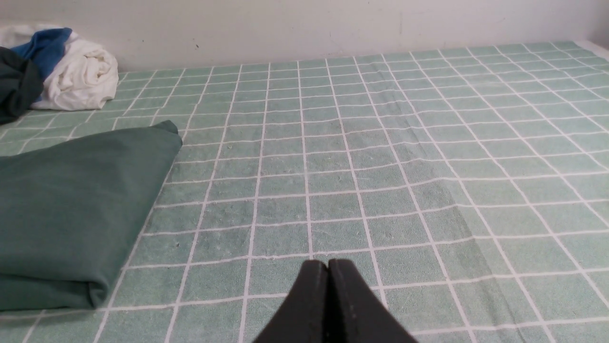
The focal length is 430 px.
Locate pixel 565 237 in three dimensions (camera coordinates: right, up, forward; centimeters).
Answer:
(19.6, -4.5, 33.6)

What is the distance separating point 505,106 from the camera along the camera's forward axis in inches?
21.08

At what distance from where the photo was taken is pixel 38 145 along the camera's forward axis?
1.720 feet

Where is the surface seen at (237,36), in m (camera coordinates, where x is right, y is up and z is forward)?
(-0.128, 0.238, 0.723)

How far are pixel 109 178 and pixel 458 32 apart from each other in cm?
60.2

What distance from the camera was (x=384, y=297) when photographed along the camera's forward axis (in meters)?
0.298

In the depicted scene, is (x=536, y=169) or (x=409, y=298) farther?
(x=536, y=169)

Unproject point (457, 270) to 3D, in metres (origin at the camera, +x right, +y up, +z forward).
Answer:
(0.105, -0.066, 0.314)

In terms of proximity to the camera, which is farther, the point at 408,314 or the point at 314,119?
the point at 314,119

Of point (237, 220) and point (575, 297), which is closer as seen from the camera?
point (575, 297)

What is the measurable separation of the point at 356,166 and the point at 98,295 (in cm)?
25.8

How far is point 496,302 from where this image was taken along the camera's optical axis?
289mm

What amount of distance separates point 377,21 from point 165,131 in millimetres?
422

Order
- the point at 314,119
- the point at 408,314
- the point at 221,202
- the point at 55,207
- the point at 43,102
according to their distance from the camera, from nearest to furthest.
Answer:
the point at 408,314
the point at 55,207
the point at 221,202
the point at 314,119
the point at 43,102

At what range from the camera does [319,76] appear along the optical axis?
0.669 meters

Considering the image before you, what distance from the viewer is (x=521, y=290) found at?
296 mm

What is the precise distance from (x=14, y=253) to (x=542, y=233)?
38.9 centimetres

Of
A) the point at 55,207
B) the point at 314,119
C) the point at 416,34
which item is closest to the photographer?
the point at 55,207

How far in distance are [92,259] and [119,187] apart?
8.1cm

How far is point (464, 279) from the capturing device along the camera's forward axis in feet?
1.006

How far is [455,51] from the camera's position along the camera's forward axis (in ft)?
2.373

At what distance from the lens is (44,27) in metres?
0.695

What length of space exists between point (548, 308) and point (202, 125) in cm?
42.4
